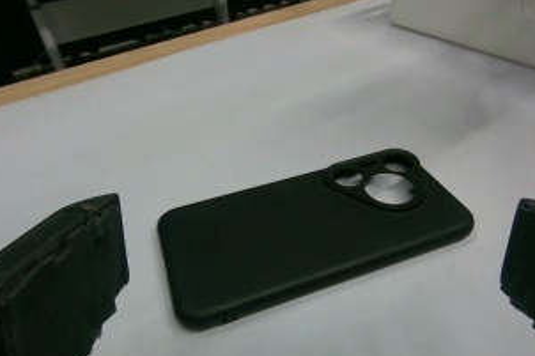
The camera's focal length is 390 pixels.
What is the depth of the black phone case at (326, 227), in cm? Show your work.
Physical span ≈ 16.0 cm
Opposite edges: (168, 275), (448, 191)
Apparent span = √((448 - 168)² + (275 - 191)²) = 292 px
Distance = focal length × physical span / apparent span = 390 × 16.0 / 292 = 21.4 cm
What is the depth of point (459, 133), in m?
0.283
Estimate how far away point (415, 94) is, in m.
0.329
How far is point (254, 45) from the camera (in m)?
0.422
